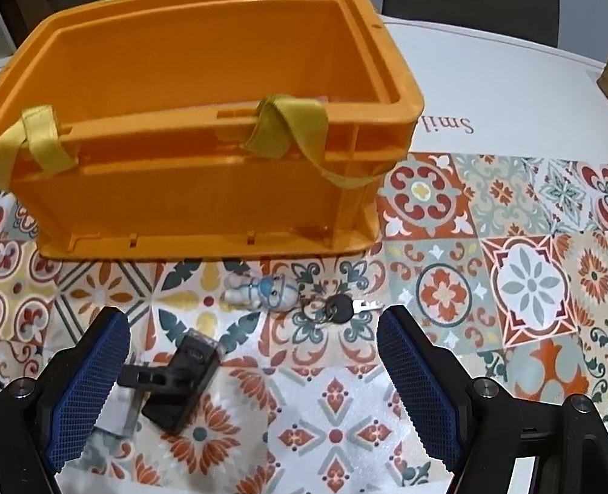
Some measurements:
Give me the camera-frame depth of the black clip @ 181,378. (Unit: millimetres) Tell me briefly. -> Looks like 204 millimetres.
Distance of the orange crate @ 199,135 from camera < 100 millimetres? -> nope
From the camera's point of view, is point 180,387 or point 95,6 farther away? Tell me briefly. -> Looks like point 95,6.
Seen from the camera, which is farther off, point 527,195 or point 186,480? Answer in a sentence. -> Point 527,195 is farther.
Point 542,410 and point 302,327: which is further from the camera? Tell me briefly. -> Looks like point 302,327.
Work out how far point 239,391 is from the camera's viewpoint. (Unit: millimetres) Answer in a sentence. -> The depth is 242 millimetres.
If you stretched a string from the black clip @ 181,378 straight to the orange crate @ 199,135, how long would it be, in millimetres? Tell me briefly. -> About 139 millimetres, straight-line.
